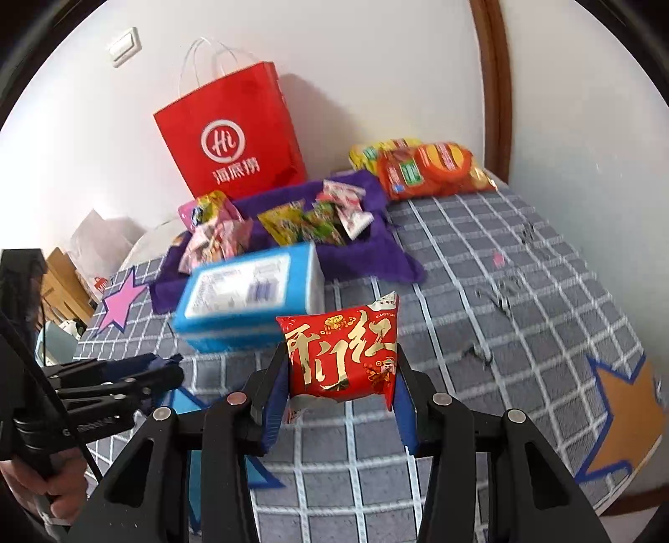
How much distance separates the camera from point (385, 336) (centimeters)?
Its depth is about 10.3 centimeters.
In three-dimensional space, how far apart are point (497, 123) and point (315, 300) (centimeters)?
Roughly 61.0 centimeters.
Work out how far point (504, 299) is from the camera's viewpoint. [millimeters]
229 millimeters from the camera.
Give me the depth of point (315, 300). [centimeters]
I'd say 23.1 centimeters.
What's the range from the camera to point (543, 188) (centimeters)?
40.4 centimeters.
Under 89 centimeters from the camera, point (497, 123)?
yes
